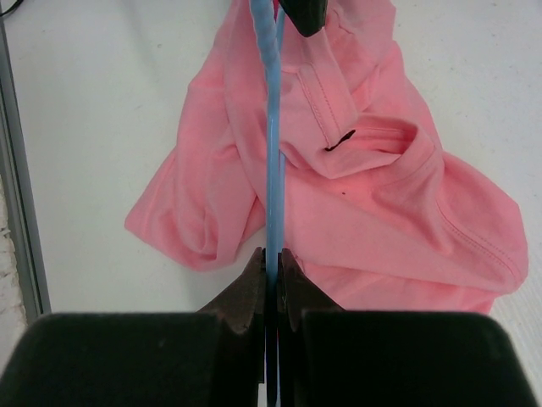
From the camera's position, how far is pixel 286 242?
22.7 centimetres

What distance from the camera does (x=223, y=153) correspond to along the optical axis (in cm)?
26.0

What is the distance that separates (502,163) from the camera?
0.878ft

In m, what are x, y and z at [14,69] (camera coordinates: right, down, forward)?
(-0.258, -0.134, 0.327)

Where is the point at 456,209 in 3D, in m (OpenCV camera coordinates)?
(0.129, 0.003, 0.236)

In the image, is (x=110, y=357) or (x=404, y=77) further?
(x=404, y=77)

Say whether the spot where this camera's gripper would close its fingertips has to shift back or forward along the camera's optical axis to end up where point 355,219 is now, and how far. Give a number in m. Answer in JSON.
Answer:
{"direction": "forward", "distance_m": 0.074}

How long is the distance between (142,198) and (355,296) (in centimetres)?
18.3

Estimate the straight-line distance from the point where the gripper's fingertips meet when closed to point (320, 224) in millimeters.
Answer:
83

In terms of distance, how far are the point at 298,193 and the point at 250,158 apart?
45mm

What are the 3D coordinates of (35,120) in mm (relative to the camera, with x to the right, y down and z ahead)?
(-225, -80, 309)

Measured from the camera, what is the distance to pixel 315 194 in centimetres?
22.9

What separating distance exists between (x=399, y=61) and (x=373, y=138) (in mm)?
74

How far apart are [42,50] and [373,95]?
32.7 cm

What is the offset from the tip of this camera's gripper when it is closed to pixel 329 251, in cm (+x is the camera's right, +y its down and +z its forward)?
(3.7, 0.7, 7.0)

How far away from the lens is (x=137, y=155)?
0.29 m

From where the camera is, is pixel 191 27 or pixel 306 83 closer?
pixel 306 83

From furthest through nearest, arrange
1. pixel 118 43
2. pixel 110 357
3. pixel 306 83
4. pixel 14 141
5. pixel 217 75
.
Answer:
pixel 118 43
pixel 14 141
pixel 217 75
pixel 306 83
pixel 110 357

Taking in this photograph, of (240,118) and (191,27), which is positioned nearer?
(240,118)

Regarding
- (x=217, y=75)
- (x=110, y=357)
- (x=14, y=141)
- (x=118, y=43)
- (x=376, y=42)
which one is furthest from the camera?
(x=118, y=43)

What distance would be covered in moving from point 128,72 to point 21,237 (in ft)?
0.57

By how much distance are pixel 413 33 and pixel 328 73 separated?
176 mm

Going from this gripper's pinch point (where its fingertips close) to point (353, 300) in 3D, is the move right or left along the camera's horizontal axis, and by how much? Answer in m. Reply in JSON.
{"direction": "right", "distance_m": 0.054}

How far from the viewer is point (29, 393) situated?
2.9cm

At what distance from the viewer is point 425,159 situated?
0.720 feet

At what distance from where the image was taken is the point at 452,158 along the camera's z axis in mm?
237

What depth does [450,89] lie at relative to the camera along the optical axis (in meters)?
0.29
